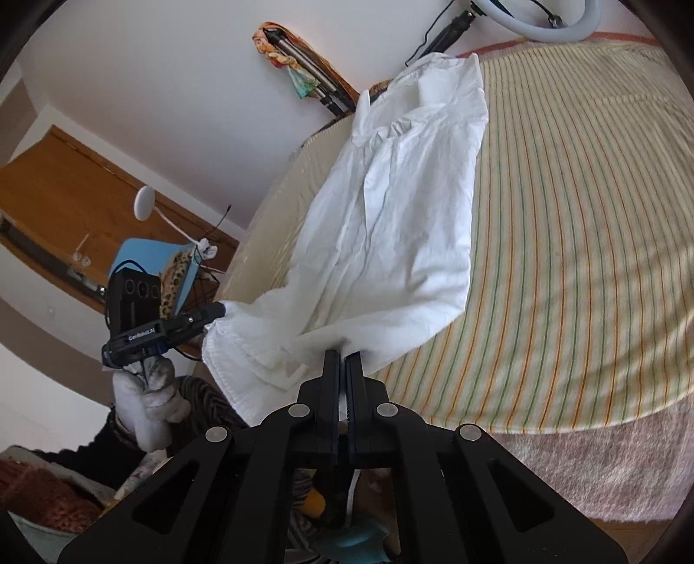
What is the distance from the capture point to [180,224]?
1.472m

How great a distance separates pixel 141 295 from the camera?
0.929 ft

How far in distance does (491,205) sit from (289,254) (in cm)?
28.5

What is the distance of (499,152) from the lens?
18.4cm

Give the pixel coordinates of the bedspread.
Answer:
(585,243)

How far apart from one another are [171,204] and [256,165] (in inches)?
34.51

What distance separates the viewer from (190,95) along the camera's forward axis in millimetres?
665

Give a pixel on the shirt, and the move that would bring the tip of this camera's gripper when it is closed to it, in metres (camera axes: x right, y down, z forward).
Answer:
(390,226), offset (0.044, -0.093, 0.113)

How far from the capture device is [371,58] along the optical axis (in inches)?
16.98

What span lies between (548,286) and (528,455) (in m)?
0.093

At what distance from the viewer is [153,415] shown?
0.819 feet

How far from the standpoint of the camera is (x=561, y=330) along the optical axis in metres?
0.104

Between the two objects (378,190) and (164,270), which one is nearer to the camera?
(378,190)

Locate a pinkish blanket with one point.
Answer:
[607, 469]

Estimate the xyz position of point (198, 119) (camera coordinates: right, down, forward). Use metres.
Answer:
(-0.571, -0.668, 0.797)

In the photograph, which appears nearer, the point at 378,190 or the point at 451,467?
the point at 451,467

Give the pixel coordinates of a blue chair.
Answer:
[147, 265]

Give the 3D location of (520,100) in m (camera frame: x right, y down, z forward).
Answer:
(0.190, -0.198, 0.184)

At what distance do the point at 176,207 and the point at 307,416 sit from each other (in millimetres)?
1858

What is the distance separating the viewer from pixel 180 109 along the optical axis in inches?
29.57

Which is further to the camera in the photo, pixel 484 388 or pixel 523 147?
pixel 523 147
